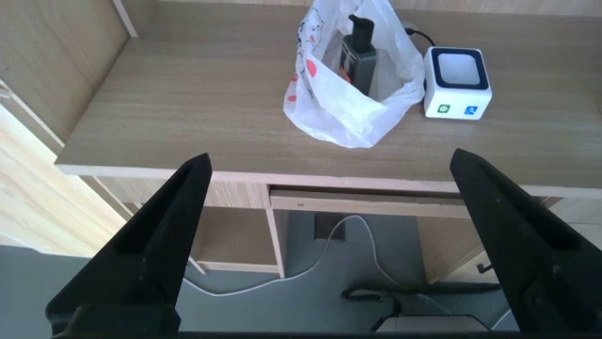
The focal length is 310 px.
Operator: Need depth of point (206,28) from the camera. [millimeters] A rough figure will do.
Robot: 666 mm
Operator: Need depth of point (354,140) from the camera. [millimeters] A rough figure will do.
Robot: 448 mm
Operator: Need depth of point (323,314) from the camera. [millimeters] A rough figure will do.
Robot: 1005 mm
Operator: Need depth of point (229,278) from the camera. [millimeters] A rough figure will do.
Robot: 1071 mm
